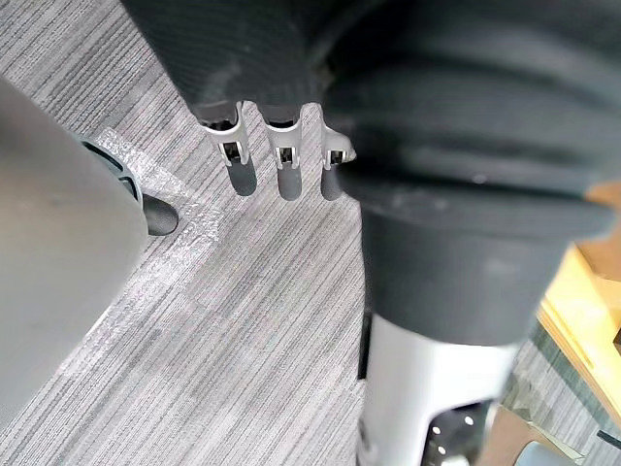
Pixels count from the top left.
Please tell me the depth of pixel (279, 262) as seen from the camera.
(A) 1.074 metres
(B) 0.613 metres
(C) 0.350 metres
B
How far back from the lens is pixel (201, 309)?
(A) 0.572 metres
(B) 0.283 metres
(C) 0.403 metres
A
What's the distance to pixel (503, 113) from the camera position?
(A) 0.094 metres
(B) 0.045 metres
(C) 0.196 metres
B
Please estimate how far pixel (503, 113) lies from pixel (293, 301).
(A) 0.349 metres
(B) 0.617 metres
(C) 1.091 metres
(D) 1.928 metres
B
i need the depth for pixel (149, 445)
(A) 0.575 metres
(B) 0.282 metres
(C) 1.172 metres
A
Tell me the distance from the viewpoint to pixel (16, 442).
(A) 1.745 metres
(B) 0.263 metres
(C) 0.494 metres
(D) 0.928 metres
C
Tell me the distance between the camera and pixel (293, 301).
(A) 1.402 metres
(B) 0.639 metres
(C) 3.079 metres
B
Depth of pixel (48, 430) from the viewer?
(A) 0.792 metres
(B) 0.510 metres
B
